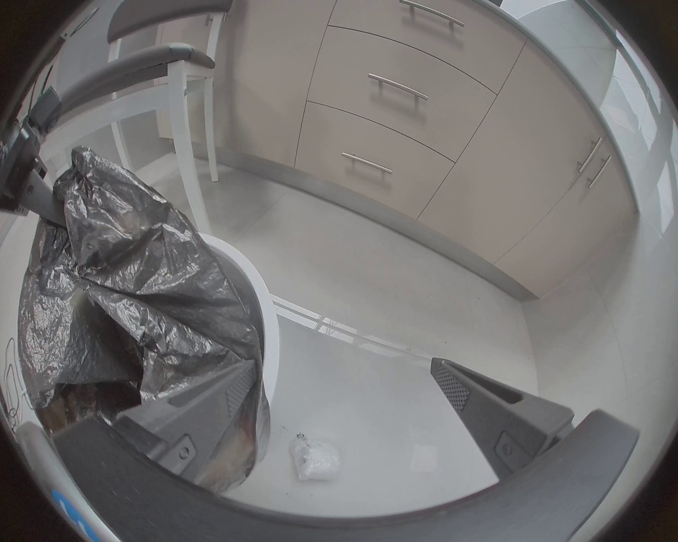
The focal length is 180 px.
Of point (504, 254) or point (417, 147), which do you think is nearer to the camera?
point (417, 147)

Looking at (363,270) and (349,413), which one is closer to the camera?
(349,413)

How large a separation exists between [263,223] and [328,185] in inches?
10.97

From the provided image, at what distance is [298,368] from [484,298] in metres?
0.751

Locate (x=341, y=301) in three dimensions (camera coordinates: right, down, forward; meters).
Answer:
(0.005, 0.076, 0.450)

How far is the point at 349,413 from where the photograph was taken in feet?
0.995

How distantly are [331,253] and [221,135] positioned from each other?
61.8 cm

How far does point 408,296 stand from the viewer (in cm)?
52.0

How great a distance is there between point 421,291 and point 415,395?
307 millimetres

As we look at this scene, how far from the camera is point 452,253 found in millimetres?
681

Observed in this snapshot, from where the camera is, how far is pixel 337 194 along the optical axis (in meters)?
0.656

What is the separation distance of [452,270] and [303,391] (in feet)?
2.212

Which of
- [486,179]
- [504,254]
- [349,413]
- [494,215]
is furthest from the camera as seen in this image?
[504,254]

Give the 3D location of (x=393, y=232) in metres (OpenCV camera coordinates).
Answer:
(0.214, -0.148, 0.690)

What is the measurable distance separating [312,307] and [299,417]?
234 mm

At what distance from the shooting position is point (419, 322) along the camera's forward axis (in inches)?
18.72

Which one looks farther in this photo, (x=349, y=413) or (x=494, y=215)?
(x=494, y=215)

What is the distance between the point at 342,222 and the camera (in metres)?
0.633

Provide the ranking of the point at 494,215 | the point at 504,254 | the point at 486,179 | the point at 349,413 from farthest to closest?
the point at 504,254 → the point at 494,215 → the point at 486,179 → the point at 349,413

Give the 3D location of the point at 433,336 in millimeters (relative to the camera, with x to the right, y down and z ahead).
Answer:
(264, 185, 459)

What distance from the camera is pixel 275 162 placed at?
0.614 meters

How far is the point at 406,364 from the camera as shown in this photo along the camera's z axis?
0.393 m

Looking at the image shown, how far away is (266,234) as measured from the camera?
19.99 inches
